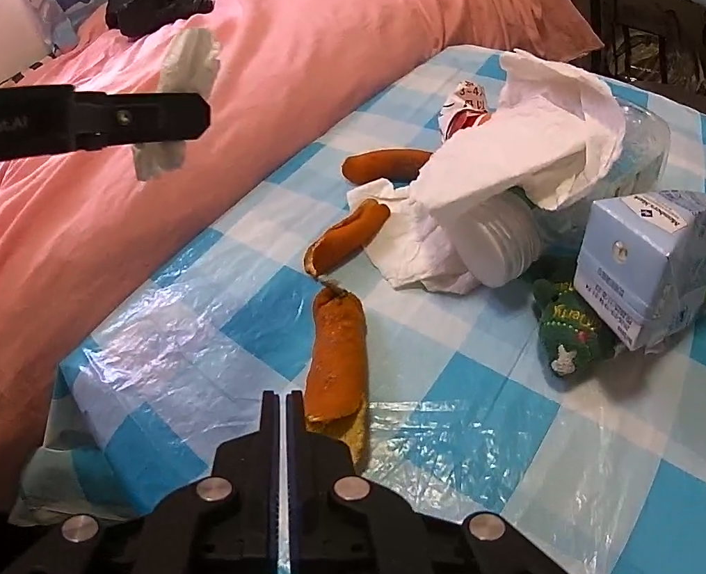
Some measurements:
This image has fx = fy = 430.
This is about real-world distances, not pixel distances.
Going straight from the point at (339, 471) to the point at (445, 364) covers 12 cm.
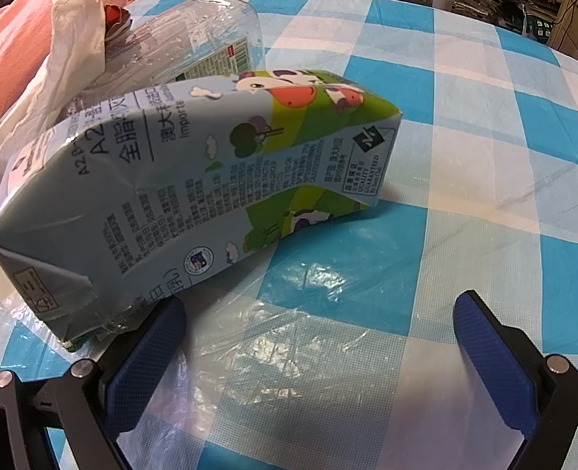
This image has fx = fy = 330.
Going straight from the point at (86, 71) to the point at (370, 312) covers 14 cm.
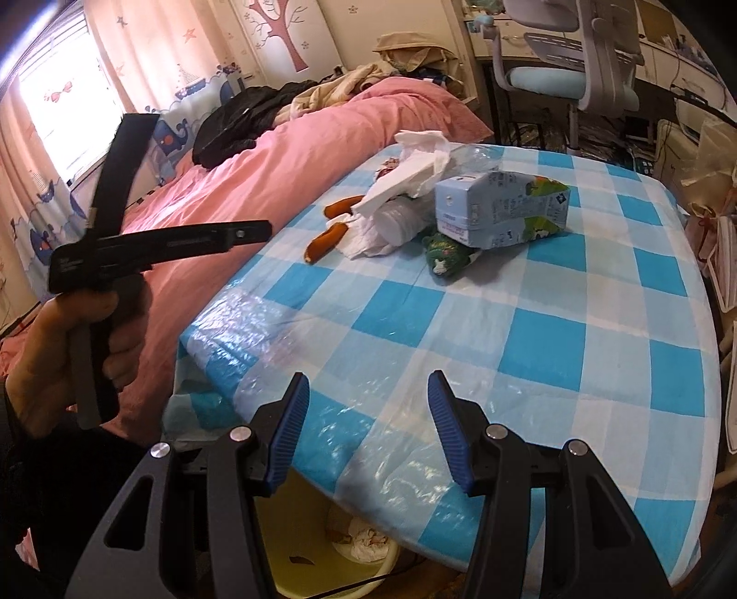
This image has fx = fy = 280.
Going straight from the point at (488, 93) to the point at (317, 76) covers 92 cm.
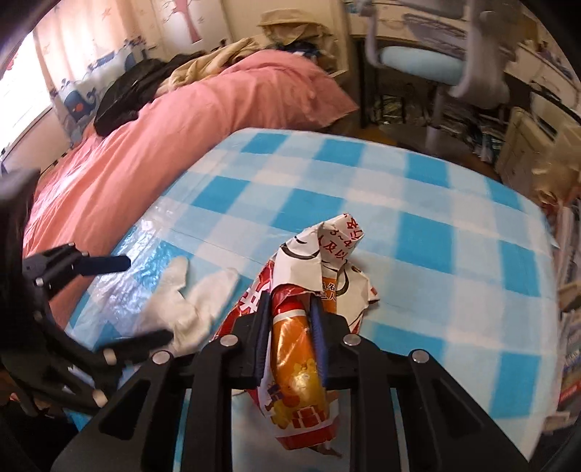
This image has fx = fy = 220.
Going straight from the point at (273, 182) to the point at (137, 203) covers 23 cm.
